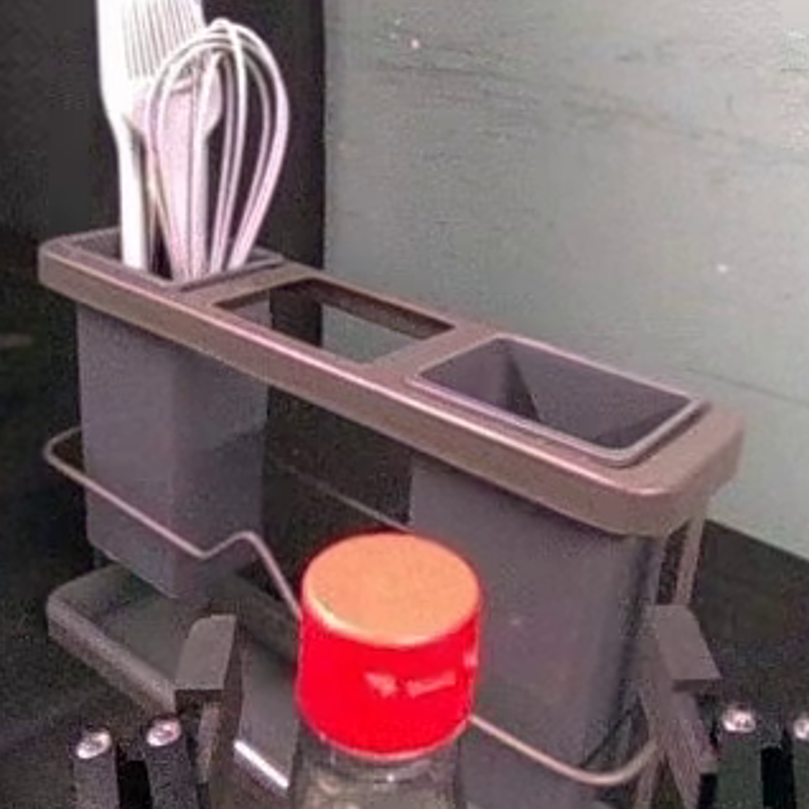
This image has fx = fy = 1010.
(1) width of the red cap?
a. 25 centimetres
b. 6 centimetres
c. 3 centimetres
d. 12 centimetres
Solution: c
